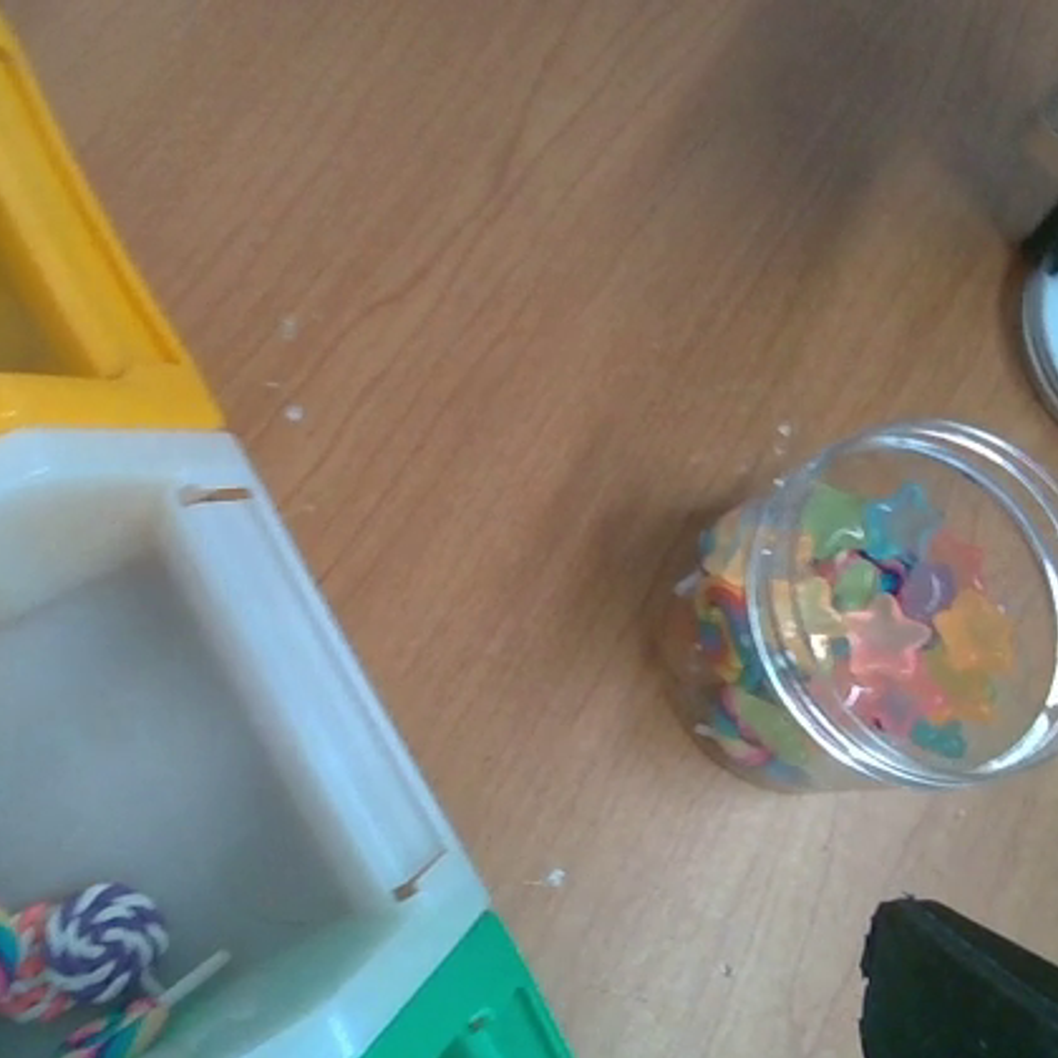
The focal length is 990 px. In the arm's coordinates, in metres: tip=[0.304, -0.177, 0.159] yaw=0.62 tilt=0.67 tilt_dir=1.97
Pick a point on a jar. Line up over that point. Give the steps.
Jar: at (885, 623)
Going straight down, the gripper lands at: (312, 885)
Error right in the picture ≈ 0.130 m
Error up in the picture ≈ 0.060 m
Picture right, in the arm's axes = (cos(yaw), sin(yaw)) = (cos(0.62), sin(0.62)) = (0.814, 0.581)
Picture up, in the arm's axes = (-sin(yaw), cos(yaw)) = (-0.581, 0.814)
Move = error right × picture right + error up × picture up = 0.130 × (0.814, 0.581) + 0.060 × (-0.581, 0.814) = (0.071, 0.124) m
Target = tip + move = (0.304, -0.177) + (0.071, 0.124) = (0.375, -0.053) m
Distance to move = √(0.071² + 0.124²) = 0.143 m
Already lined up (within 0.02 m)? 0.143 ≥ 0.02, so no
